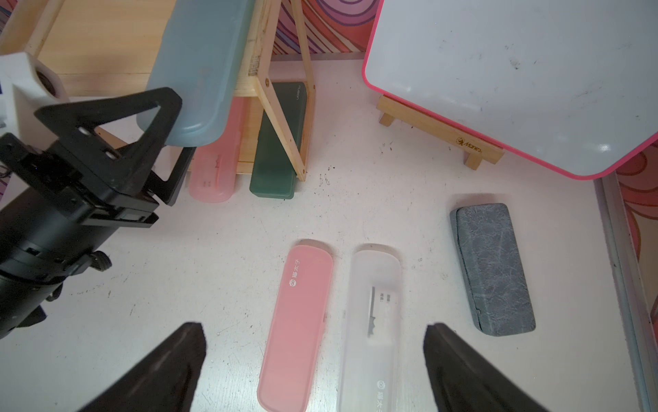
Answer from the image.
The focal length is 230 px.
how far is the pink case at pixel <298, 321> in front of gripper along the direction its pointing
I need it in cm. -> about 17.1 cm
Where is the grey block at pixel <483, 230> left-right relative to the gripper fingers, and how far, in cm? -> right by 23.0 cm
How far forward until the jaws are level with the dark green case at pixel <272, 175>, in cm? -> about 29.0 cm
What's the approach-axis offset to the grey block at pixel <483, 230> from the fingertips, in cm? -> about 21.3 cm
Which direction and how far sideways to align the fingertips with the dark green case at pixel <272, 175>, in cm? -> left by 7.5 cm
Which side would I find the pink case at pixel <298, 321> on relative to my fingers, left or right? -> left
